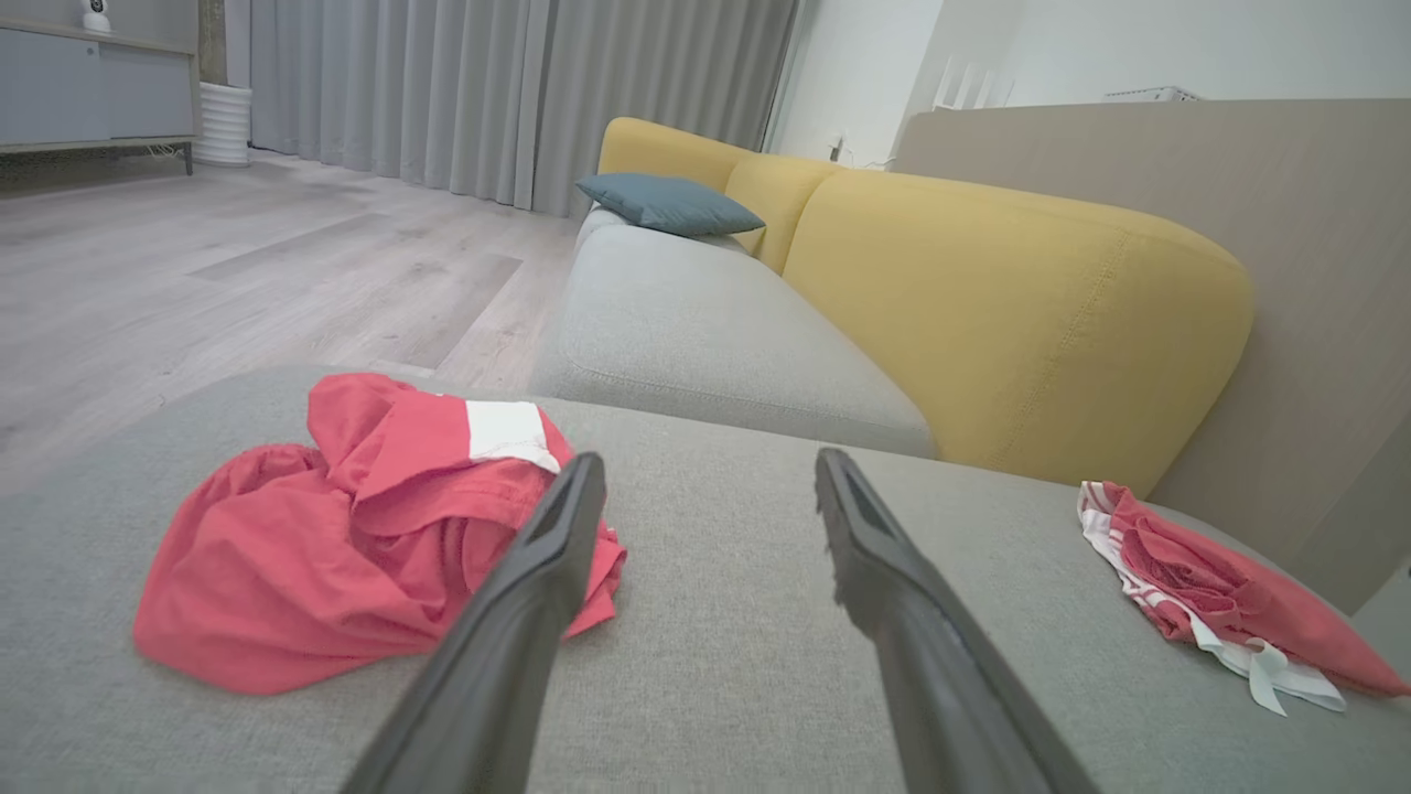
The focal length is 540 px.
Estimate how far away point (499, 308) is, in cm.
169.9
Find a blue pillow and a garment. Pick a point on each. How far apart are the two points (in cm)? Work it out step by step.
Blue pillow: pixel (668, 205), depth ≈ 164.9 cm
Garment: pixel (335, 544), depth ≈ 20.7 cm
Difference in the image plane ≈ 71.1 cm
Depth difference = 164.9 − 20.7 = 144.2 cm
Distance = √(difference in the image plane² + depth difference²) = √(71.1² + 144.2²) = 160.8 cm
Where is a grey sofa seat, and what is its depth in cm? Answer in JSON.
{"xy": [688, 338], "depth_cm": 74.3}
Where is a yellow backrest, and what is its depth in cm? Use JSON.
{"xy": [1051, 312], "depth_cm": 66.7}
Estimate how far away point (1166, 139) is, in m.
0.873
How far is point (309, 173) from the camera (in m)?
2.802
